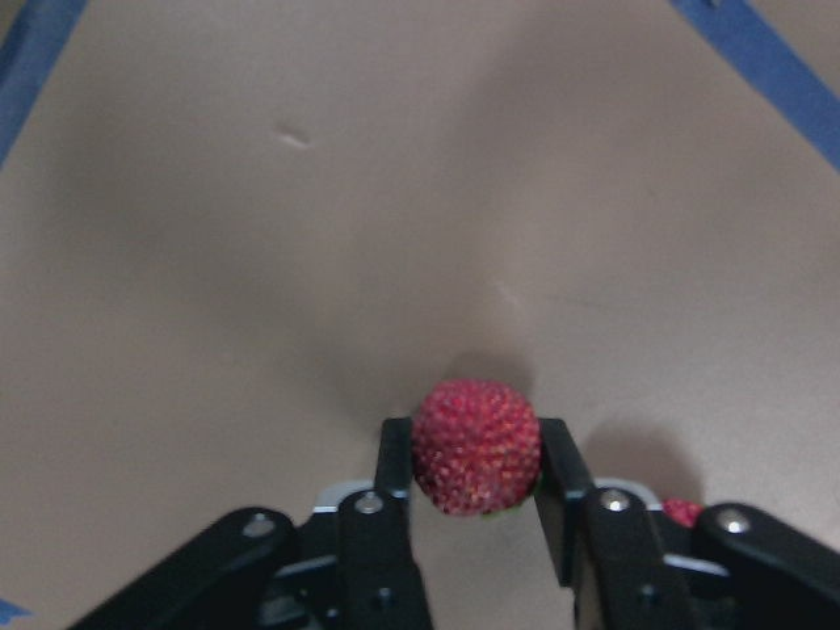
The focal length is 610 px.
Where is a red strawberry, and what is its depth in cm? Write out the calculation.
Position in the image: (474, 427)
Edges: (476, 379), (476, 513)
Span in pixels = 513 - 379 = 134 px
Real span ≈ 3.1 cm
Depth = focal length * real span / span in pixels = 610 * 3.1 / 134 = 14.1 cm
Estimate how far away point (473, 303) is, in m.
0.14
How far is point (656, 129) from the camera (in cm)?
13.2
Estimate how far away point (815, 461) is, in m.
0.17
